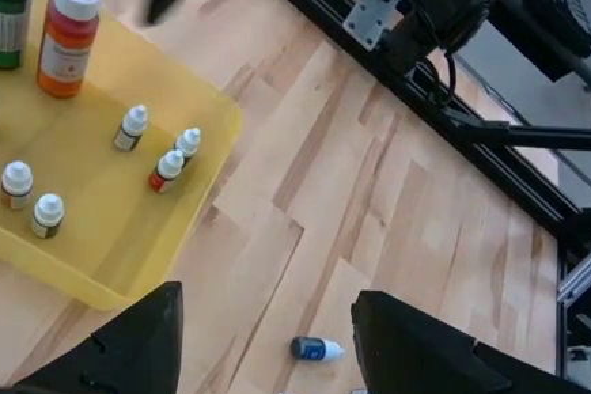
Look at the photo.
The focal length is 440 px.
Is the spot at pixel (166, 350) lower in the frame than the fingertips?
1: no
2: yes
2
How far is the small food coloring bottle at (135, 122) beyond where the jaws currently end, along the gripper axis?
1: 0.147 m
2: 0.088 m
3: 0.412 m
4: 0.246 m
4
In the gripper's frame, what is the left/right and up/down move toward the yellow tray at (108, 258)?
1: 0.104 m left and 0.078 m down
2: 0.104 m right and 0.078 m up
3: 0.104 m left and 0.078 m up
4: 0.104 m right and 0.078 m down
1
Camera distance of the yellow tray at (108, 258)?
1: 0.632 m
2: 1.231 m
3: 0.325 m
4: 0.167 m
3
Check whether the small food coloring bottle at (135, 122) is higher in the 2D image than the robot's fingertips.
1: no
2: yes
2
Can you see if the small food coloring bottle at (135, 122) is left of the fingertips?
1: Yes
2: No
1
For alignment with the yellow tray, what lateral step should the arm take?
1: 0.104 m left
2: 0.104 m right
1
